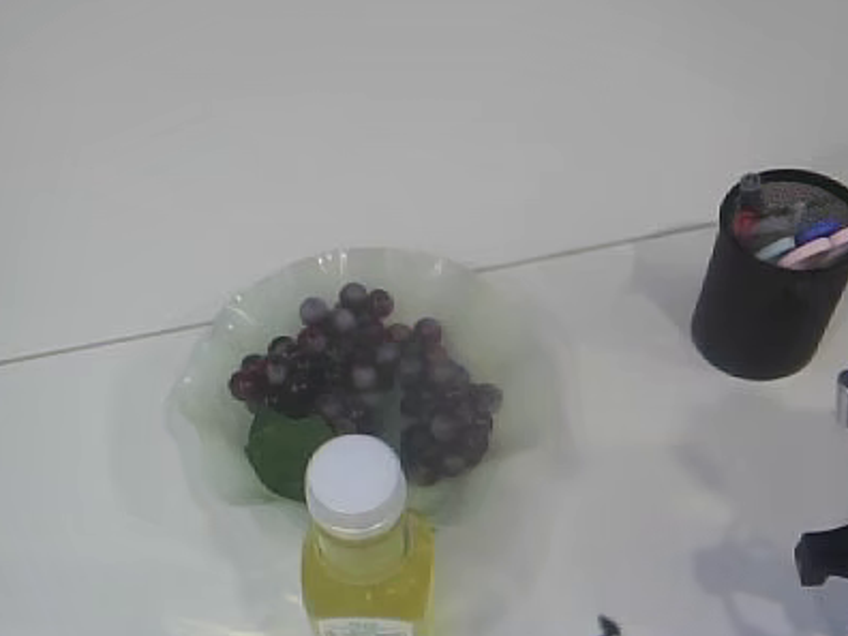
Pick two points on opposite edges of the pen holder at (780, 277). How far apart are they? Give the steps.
True span ≈ 7.7 cm
Edge pixels: (714, 243), (834, 303)
Span in pixels = sqrt((834 - 714)^2 + (303 - 243)^2) = 134 px
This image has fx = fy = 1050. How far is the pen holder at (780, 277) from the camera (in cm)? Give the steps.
Depth = focal length * true span / span in pixels = 1050 * 7.7 / 134 = 60.3 cm
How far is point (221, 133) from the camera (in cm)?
83.5
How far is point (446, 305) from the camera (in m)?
0.672
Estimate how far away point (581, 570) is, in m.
0.610
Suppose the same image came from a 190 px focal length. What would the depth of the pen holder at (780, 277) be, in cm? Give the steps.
Depth = focal length * true span / span in pixels = 190 * 7.7 / 134 = 10.9 cm
